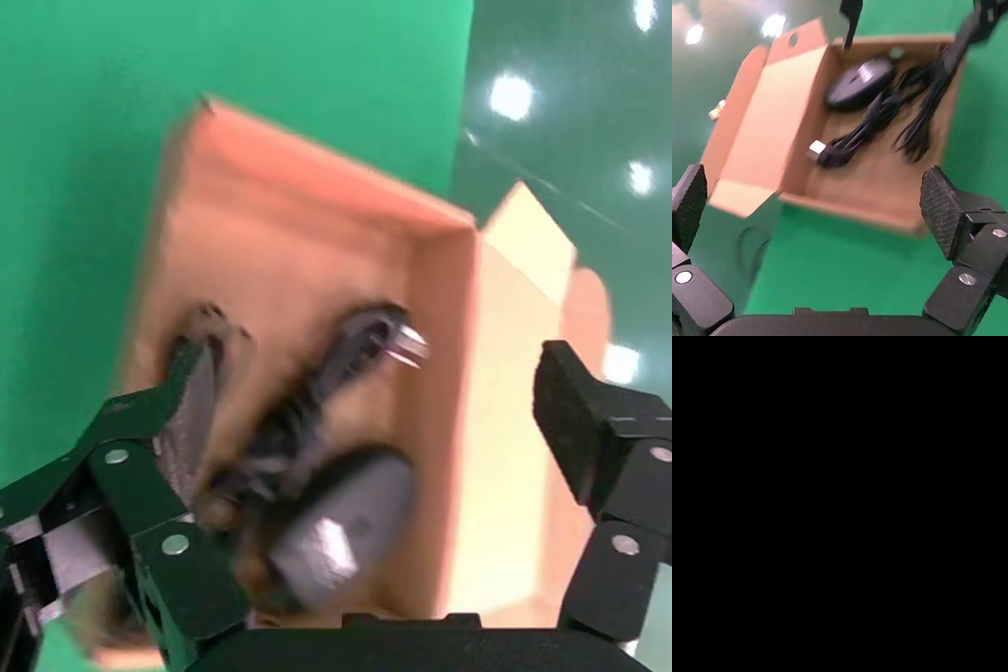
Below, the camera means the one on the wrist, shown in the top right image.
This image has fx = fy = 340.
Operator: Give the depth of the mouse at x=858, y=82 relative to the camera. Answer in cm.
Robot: Approx. 46.0 centimetres
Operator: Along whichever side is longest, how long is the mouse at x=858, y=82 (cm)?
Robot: Approx. 10.2 centimetres
